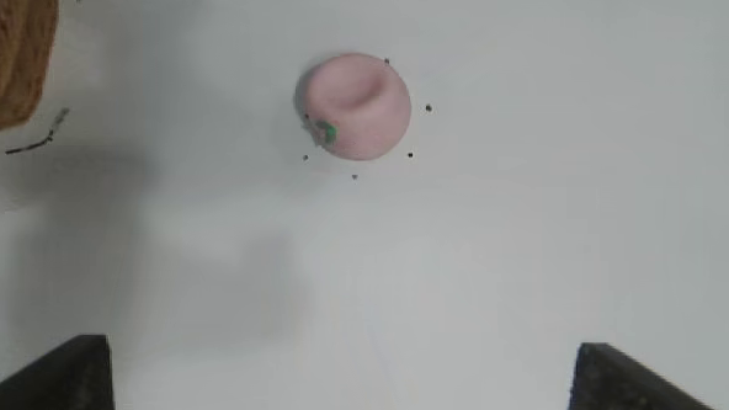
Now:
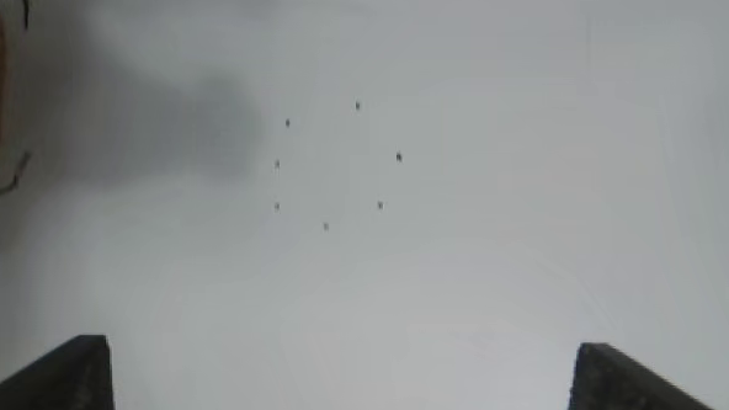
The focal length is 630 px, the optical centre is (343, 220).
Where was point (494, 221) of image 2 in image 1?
[528, 170]
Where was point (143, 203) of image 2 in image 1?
[172, 154]
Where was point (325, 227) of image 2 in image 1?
[353, 177]
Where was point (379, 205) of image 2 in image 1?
[409, 155]
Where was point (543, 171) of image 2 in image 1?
[577, 123]
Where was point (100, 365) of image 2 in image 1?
on the gripper
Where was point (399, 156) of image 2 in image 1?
[429, 107]
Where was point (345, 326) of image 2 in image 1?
[373, 276]
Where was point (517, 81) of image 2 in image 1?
[545, 41]
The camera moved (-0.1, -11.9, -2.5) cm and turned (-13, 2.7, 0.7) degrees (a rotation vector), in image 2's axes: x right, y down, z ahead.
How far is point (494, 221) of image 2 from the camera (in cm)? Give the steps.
Same point in image 1: (528, 170)
Lens distortion: small
Without the rotation = (528, 170) rotated by (13, -2.7, -0.7) degrees = (502, 20)
Shift in y = 20 - 221 = -201 px
Pixels from centre = 20 - 220 = -200 px
Depth = (focal length * move down - pixels from centre * move ahead) / shift = (630 * (-11.9) - (-200) * (-2.5)) / (-201) = (-7497 - 500) / (-201) = -7997 / (-201) = 39.8 cm
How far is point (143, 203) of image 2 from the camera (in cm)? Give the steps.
Same point in image 1: (172, 154)
Lens distortion: small
Without the rotation = (172, 154) rotated by (13, -2.7, -0.7) degrees = (128, 4)
Shift in y = 4 - 203 = -199 px
Pixels from centre = 4 - 220 = -216 px
Depth = (focal length * move down - pixels from centre * move ahead) / shift = (630 * (-11.9) - (-216) * (-2.5)) / (-199) = (-7497 - 540) / (-199) = -8037 / (-199) = 40.4 cm
